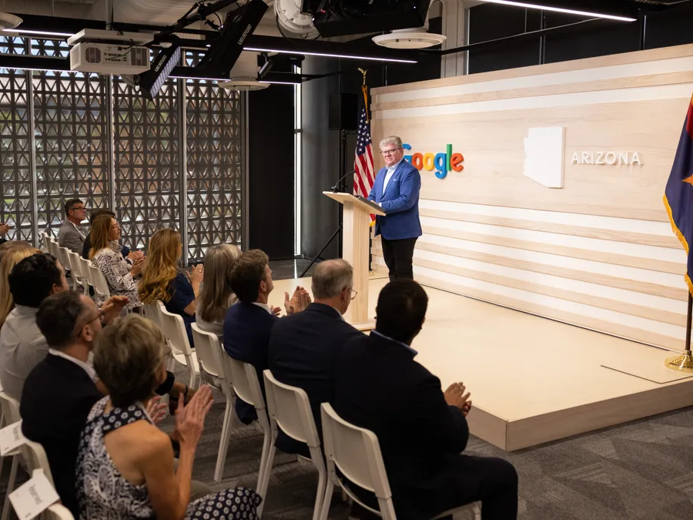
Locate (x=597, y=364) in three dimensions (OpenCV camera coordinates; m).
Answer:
(1.99, 0.83, 5.84)

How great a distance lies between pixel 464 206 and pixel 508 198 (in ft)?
2.53

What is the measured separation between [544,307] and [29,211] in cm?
744

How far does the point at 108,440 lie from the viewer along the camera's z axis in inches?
86.2

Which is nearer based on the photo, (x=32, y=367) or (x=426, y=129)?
(x=32, y=367)

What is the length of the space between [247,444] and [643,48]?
4.88 metres

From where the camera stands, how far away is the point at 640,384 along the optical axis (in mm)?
5265

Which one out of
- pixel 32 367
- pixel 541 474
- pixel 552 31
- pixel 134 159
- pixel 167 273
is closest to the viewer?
pixel 32 367

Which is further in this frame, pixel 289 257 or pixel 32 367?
pixel 289 257

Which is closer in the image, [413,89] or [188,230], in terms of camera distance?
[413,89]

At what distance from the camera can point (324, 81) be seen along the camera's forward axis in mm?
11760

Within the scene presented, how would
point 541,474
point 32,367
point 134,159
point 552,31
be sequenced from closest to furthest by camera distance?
point 32,367, point 541,474, point 552,31, point 134,159

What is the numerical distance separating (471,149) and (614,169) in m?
2.01

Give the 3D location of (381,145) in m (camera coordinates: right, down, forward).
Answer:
(0.33, -1.09, 6.99)

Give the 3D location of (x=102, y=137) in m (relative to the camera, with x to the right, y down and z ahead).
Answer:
(-3.69, -1.86, 10.88)

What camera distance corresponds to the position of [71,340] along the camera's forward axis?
2738 millimetres

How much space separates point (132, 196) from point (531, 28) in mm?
6519

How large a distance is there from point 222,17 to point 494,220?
225 inches

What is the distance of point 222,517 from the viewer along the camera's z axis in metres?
2.55

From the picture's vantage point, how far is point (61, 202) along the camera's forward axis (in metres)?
10.8

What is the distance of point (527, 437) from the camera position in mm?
4545

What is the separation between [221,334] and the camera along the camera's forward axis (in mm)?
4358

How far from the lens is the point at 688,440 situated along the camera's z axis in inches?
184
